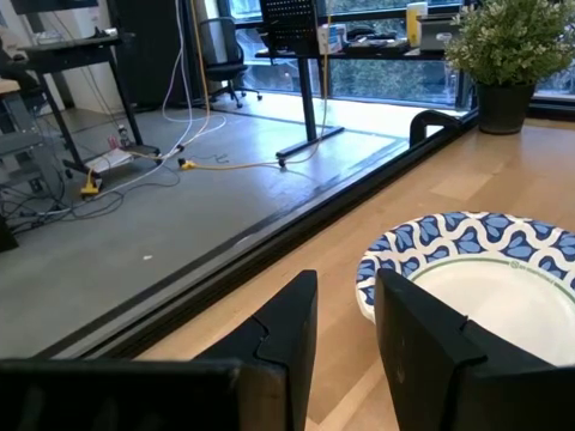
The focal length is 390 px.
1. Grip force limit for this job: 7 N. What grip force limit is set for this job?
7 N
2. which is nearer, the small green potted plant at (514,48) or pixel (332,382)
pixel (332,382)
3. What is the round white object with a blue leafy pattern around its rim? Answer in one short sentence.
It is a plate.
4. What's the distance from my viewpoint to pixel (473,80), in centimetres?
around 57 centimetres
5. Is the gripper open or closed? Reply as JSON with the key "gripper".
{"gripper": "open"}
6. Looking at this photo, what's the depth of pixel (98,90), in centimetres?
around 370 centimetres
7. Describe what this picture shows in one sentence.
A gripper's two black fingers reach over a wooden table holding a patterned plate and a potted plant, with a grey-floored workspace with desks, cables and large windows behind it.
